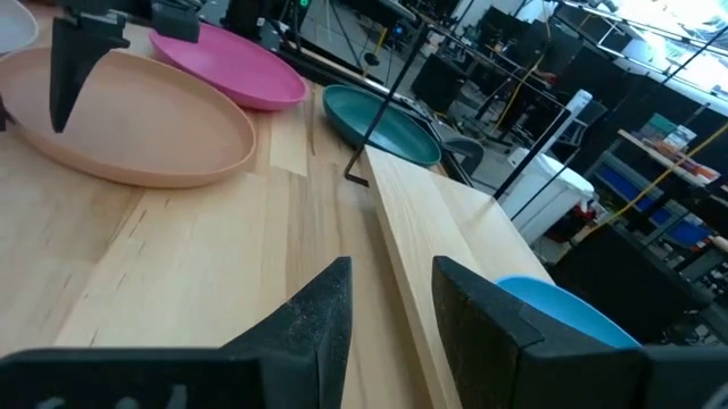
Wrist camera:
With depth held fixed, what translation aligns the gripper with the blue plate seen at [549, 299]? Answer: 130 mm to the right; 106 mm down
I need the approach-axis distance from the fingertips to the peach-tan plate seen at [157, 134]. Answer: 219 mm
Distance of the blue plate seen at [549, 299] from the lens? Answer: 274 mm
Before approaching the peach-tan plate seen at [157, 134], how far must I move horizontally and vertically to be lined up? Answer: 186 mm to the left; 3 mm up
